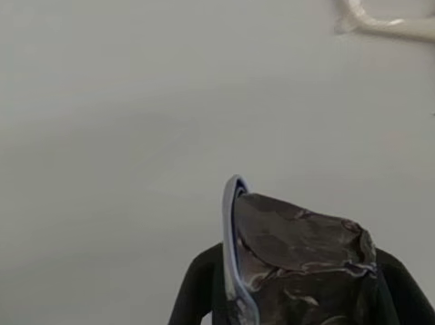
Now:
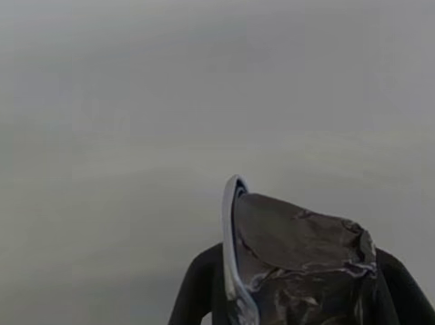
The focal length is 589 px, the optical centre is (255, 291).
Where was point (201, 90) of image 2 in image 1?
[39, 76]
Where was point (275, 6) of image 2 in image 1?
[75, 25]
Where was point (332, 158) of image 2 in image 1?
[124, 109]
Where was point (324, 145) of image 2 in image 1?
[117, 102]
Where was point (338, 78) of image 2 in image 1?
[118, 63]
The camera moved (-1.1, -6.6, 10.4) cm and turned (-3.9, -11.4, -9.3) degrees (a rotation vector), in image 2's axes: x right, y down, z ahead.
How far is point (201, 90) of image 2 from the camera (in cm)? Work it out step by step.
In image 1: (39, 76)
Lens distortion: small
Corrected for the turn = (39, 76) rotated by (3.9, 11.4, 9.3) degrees = (199, 18)
Parallax in y = 18 - 90 = -72 px
Pixels from centre = 18 - 291 = -273 px
Depth = (focal length * move down - pixels from centre * move ahead) / parallax = (589 * (-6.6) - (-273) * 10.4) / (-72) = (-3887.4 - (-2839.2)) / (-72) = -1048.2 / (-72) = 14.6 cm
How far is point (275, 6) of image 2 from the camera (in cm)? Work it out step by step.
In image 1: (75, 25)
Lens distortion: small
Corrected for the turn = (75, 25) rotated by (3.9, 11.4, 9.3) degrees = (241, -32)
Parallax in y = -32 - 6 = -38 px
Pixels from centre = -32 - 291 = -323 px
Depth = (focal length * move down - pixels from centre * move ahead) / parallax = (589 * (-6.6) - (-323) * 10.4) / (-38) = (-3887.4 - (-3359.2)) / (-38) = -528.2 / (-38) = 13.9 cm
